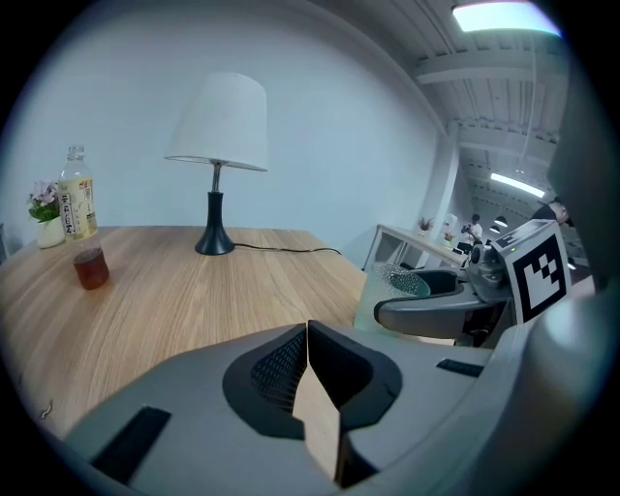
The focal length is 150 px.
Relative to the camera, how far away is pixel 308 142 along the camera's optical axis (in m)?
0.956

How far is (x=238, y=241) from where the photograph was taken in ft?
1.281

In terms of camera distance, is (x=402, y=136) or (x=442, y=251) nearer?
(x=442, y=251)

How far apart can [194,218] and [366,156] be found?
4.960 ft

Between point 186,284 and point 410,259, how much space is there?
9.466ft

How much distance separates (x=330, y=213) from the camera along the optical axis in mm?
1292

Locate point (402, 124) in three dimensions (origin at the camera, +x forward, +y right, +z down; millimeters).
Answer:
(1183, 1013, -1344)

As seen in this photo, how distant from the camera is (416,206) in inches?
73.87

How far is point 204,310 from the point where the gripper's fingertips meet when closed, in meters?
0.165

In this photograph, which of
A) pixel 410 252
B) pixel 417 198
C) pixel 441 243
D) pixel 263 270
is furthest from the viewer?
pixel 410 252

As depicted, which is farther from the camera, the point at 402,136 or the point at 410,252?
the point at 410,252

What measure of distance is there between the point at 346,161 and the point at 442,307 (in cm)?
131.6

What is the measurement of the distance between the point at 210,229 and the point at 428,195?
9.332ft

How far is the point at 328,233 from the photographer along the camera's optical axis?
137.3 cm

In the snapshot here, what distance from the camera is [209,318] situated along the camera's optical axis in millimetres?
156

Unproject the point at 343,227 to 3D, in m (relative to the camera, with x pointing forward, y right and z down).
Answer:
(1.422, 0.320, -0.181)

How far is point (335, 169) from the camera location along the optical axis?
113.1cm

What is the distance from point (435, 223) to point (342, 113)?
2210mm

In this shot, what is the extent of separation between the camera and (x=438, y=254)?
104.9 centimetres

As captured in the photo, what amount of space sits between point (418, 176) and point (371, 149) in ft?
3.368

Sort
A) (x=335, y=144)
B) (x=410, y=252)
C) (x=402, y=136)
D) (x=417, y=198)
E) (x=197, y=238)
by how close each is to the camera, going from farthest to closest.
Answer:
(x=410, y=252) > (x=417, y=198) > (x=402, y=136) > (x=335, y=144) > (x=197, y=238)

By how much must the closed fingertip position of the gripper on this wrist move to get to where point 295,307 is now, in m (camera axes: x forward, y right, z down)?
(0.107, -0.032, 0.044)

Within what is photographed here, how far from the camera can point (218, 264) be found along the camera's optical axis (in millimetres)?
267

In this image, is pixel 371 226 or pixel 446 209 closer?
pixel 371 226

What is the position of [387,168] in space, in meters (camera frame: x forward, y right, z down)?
(1.354, 0.823, -0.830)

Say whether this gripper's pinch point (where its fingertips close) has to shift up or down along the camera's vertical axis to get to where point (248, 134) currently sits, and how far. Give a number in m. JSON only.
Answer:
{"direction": "up", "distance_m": 0.245}

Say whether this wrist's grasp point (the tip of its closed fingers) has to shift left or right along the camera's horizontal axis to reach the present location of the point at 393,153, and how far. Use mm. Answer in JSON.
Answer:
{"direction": "right", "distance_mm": 883}
